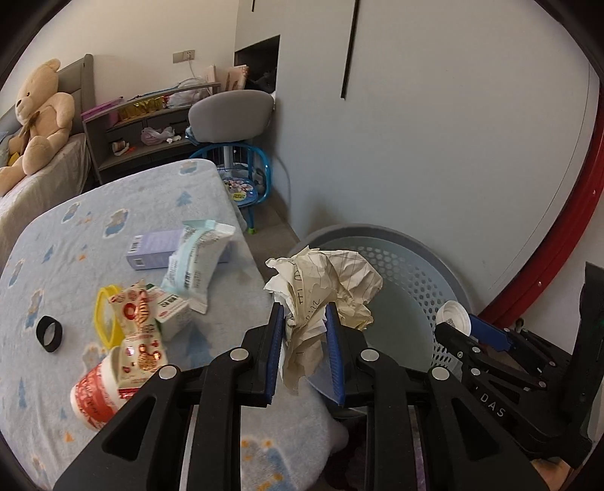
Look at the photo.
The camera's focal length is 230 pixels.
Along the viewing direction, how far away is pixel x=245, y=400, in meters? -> Roughly 0.065 meters.
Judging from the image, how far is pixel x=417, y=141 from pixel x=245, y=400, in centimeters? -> I get 45.5 centimeters.
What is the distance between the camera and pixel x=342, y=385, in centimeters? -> About 7.0 centimeters from the camera.
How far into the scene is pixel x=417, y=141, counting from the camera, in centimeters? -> I'd say 35.5 centimeters.
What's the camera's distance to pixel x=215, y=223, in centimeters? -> Maybe 26.6 centimeters.
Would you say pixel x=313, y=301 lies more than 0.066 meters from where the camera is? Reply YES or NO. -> YES.
